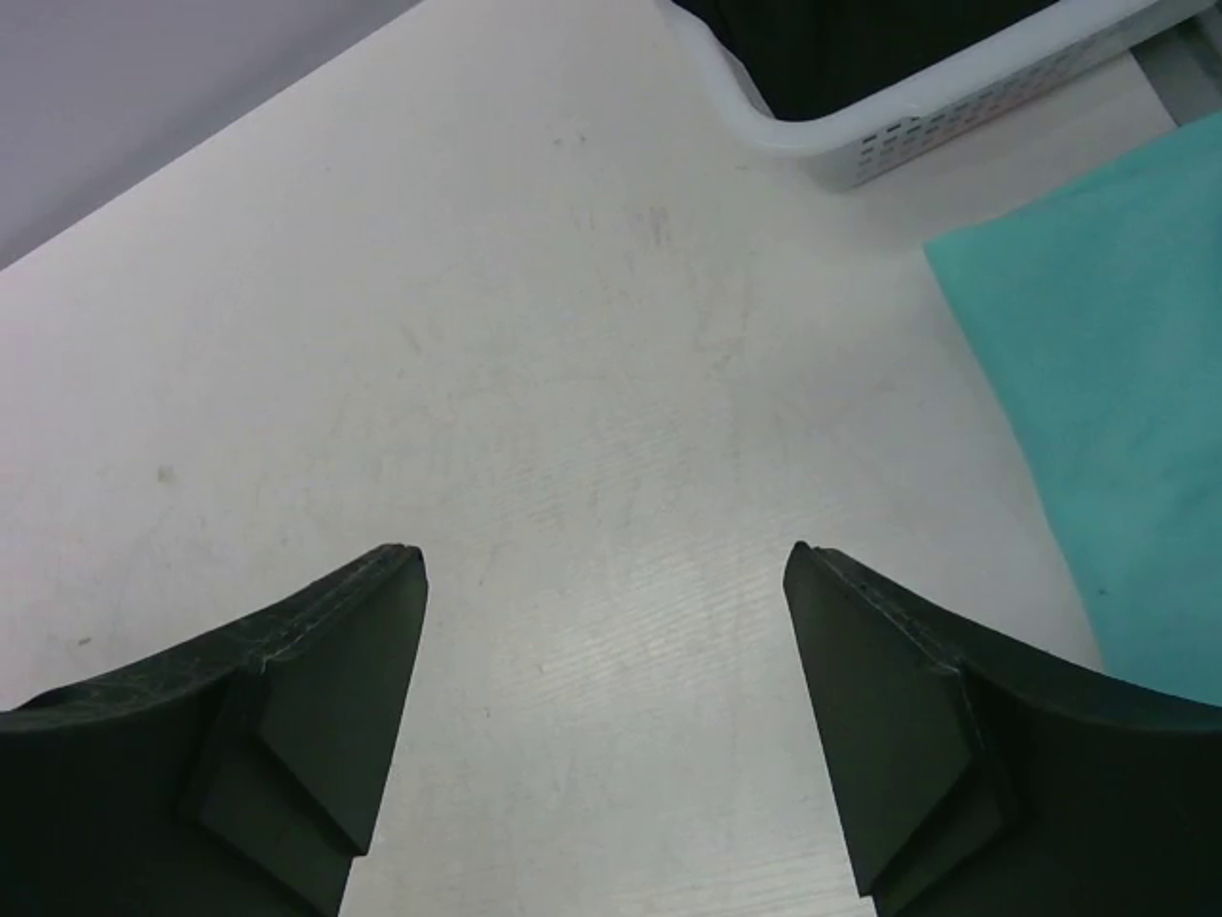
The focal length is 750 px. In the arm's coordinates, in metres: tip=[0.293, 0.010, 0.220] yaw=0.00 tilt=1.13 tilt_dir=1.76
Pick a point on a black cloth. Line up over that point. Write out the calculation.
Black cloth: at (816, 56)
Spot straight below the gripper: (776, 595)
Error right in the image ≈ 0.041 m
Error up in the image ≈ 0.208 m
Image right, in the arm's axes = (cos(yaw), sin(yaw)) = (cos(0.00), sin(0.00)) = (1.000, 0.000)
Image up, in the arm's axes = (-sin(yaw), cos(yaw)) = (0.000, 1.000)
Move = error right * image right + error up * image up = 0.041 * (1.000, 0.000) + 0.208 * (0.000, 1.000) = (0.041, 0.208) m
Target = tip + move = (0.293, 0.010) + (0.041, 0.208) = (0.334, 0.218) m
Length of the move = sqrt(0.041^2 + 0.208^2) = 0.212 m
Lined up before the move (within 0.02 m)? 0.212 >= 0.02, so no
